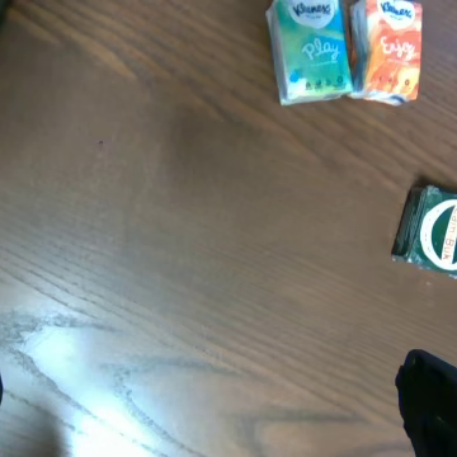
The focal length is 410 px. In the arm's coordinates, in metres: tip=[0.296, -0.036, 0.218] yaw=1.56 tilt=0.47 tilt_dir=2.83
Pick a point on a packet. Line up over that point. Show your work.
Packet: pixel (310, 51)
Spot straight below the gripper: (151, 269)
Error right in the picture ≈ 0.112 m
Error up in the picture ≈ 0.161 m
Picture right, in the arm's axes = (cos(yaw), sin(yaw)) = (cos(1.56), sin(1.56)) = (0.011, 1.000)
Picture up, in the arm's axes = (-sin(yaw), cos(yaw)) = (-1.000, 0.011)
Move = error right * picture right + error up * picture up = 0.112 * (0.011, 1.000) + 0.161 * (-1.000, 0.011) = (-0.160, 0.114) m
Target = tip + move = (0.296, -0.036) + (-0.160, 0.114) = (0.136, 0.078) m
Length of the move = sqrt((-0.160)^2 + 0.114^2) = 0.196 m
Lined up before moving (within 0.02 m)? 0.196 >= 0.02, so no
